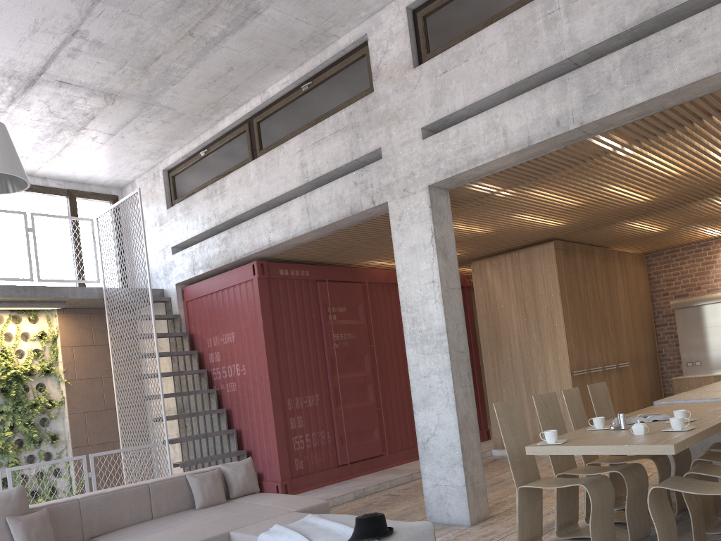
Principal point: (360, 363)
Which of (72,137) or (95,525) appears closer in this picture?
(95,525)

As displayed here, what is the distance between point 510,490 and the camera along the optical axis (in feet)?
23.6

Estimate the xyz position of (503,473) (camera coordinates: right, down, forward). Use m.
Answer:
(1.93, 1.49, 8.37)

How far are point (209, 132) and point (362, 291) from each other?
3106 millimetres

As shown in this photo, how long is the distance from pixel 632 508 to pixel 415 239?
308 centimetres

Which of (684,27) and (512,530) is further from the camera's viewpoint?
(512,530)

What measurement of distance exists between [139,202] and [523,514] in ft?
19.7

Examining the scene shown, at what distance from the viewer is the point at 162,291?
9.51 meters

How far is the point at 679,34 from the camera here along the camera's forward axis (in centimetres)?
430

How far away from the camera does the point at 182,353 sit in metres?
8.80

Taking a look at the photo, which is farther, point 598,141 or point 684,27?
point 598,141

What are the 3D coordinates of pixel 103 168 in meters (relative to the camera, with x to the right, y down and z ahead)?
(-3.88, -2.94, 9.33)

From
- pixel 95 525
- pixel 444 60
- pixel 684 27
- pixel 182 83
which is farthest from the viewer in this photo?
pixel 182 83

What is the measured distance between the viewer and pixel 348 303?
915 centimetres

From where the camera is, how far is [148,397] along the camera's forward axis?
26.4 feet

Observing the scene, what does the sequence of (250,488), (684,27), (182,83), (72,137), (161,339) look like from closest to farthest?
(684,27), (250,488), (182,83), (72,137), (161,339)

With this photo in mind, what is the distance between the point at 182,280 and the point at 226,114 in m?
2.46

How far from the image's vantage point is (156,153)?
29.6 ft

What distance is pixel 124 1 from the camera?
5.56 metres

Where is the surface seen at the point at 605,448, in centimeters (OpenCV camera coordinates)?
(159, 55, 401)

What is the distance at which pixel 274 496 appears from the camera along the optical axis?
19.3ft

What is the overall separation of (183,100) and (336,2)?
2494 millimetres

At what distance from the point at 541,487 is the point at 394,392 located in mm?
5222
